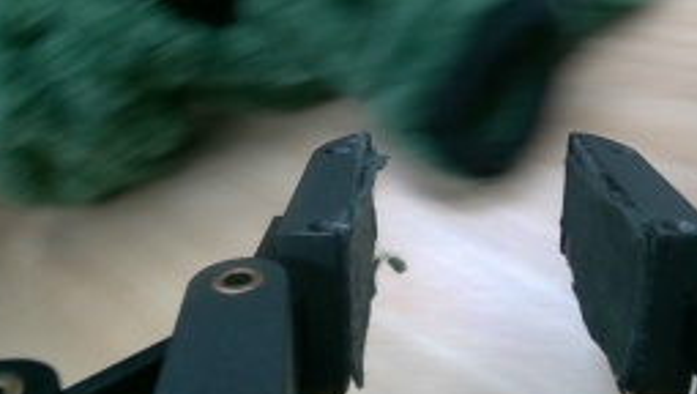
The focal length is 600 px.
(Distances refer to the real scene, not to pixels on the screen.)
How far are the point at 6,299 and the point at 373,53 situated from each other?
0.529 ft

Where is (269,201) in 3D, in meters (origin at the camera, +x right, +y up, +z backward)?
(-0.025, -0.001, -0.198)

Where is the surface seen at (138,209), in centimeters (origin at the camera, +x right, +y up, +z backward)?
(-7.5, -0.4, -22.6)

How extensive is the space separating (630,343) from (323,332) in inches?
1.55

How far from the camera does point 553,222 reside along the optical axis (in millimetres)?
147

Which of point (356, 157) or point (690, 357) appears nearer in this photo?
point (690, 357)

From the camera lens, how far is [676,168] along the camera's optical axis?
0.138m

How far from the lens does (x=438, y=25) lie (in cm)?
14.8

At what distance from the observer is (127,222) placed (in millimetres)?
224

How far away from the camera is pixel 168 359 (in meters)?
0.062

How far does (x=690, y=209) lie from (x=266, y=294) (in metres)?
0.053

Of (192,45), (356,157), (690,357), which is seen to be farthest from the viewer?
(192,45)

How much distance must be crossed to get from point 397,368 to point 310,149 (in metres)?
0.084

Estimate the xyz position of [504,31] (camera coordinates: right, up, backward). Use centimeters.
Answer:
(3.8, 4.1, -14.0)

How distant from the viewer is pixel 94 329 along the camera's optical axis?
0.659 ft

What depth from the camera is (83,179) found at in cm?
21.6

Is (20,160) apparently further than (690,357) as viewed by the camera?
Yes

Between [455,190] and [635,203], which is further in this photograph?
[455,190]

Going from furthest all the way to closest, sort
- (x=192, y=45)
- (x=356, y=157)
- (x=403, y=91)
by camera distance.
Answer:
(x=192, y=45) > (x=403, y=91) > (x=356, y=157)

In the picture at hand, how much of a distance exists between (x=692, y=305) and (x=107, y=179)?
0.640ft

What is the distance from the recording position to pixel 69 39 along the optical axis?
187mm

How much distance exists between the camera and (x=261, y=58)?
194 millimetres
